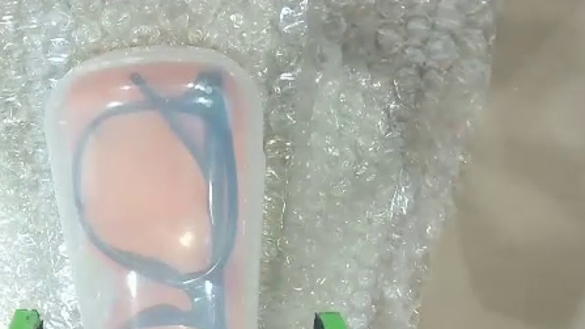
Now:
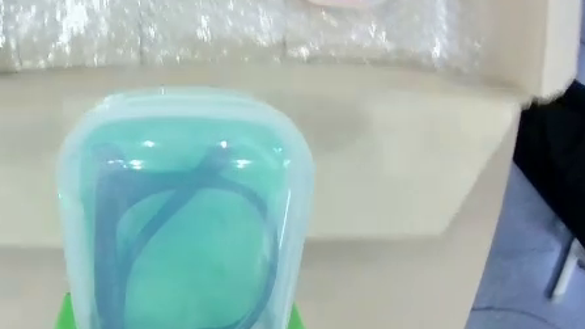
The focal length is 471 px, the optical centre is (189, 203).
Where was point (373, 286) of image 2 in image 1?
out of view
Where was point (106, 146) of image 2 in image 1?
moved
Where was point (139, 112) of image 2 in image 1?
moved
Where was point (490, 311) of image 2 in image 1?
out of view
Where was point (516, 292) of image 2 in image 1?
out of view
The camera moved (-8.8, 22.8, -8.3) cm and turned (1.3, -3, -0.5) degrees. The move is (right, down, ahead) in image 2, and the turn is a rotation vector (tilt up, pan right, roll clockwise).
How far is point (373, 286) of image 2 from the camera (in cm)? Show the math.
In image 1: out of view, so can't triangulate
Depth: about 38.9 cm
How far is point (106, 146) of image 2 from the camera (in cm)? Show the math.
In image 1: it moved, so can't triangulate
Depth: about 10.7 cm
